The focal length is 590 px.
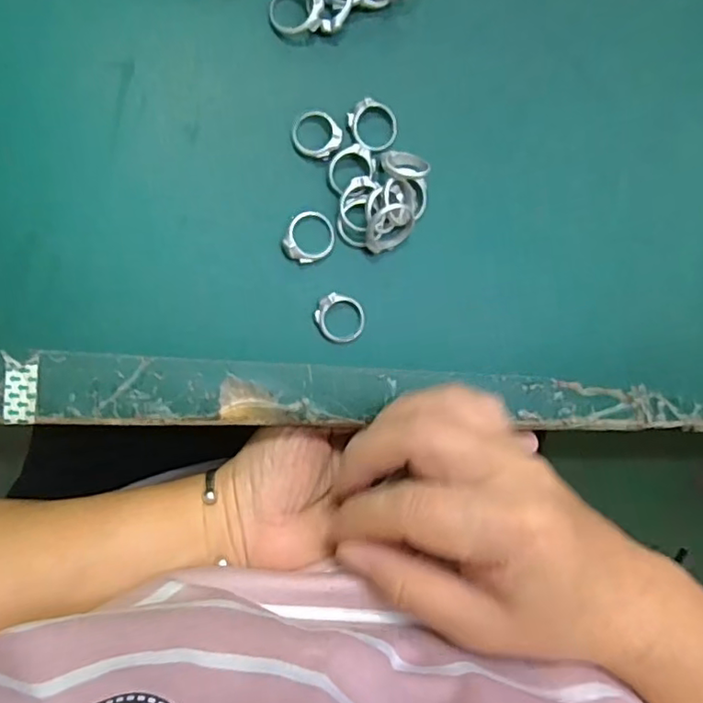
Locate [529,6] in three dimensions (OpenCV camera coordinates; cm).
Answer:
(7.8, -15.5, 28.8)

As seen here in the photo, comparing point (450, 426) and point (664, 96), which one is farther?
point (664, 96)

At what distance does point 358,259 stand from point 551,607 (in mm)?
153

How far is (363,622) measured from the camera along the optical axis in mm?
244

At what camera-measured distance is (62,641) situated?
0.571 feet

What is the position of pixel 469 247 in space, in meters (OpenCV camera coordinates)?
(0.051, -0.046, 0.278)

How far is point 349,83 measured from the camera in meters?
0.26

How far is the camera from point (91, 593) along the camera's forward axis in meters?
0.22

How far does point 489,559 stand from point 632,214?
179mm

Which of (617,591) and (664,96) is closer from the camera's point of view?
(617,591)

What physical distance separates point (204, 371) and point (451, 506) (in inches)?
4.44

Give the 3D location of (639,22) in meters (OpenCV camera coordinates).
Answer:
(0.128, -0.149, 0.298)

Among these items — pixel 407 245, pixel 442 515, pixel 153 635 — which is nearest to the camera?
pixel 153 635

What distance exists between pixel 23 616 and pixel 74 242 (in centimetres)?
15.1

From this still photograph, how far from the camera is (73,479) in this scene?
14.55 inches

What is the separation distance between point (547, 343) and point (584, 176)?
0.08 metres

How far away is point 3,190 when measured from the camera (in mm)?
233

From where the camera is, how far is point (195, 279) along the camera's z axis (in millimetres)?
247

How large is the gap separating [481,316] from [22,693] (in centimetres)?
22.4

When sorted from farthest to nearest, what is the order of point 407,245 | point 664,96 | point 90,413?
point 664,96 → point 407,245 → point 90,413

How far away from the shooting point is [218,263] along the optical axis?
249mm

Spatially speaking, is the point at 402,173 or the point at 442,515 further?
the point at 402,173

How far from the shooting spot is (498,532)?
20.7cm
